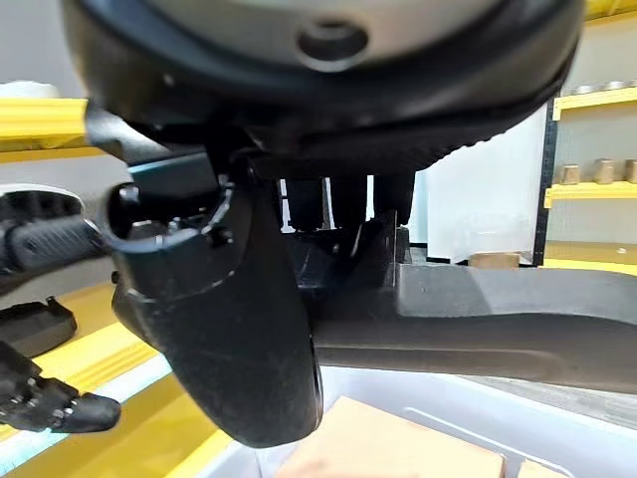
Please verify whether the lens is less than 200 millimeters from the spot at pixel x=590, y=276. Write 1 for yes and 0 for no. 1
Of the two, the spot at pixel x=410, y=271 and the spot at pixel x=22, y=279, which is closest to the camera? The spot at pixel x=410, y=271.
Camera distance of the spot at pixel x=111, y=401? 197 millimeters.
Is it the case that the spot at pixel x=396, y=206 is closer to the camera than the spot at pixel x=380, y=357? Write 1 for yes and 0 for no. 0
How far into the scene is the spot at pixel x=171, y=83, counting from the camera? 47 millimeters.
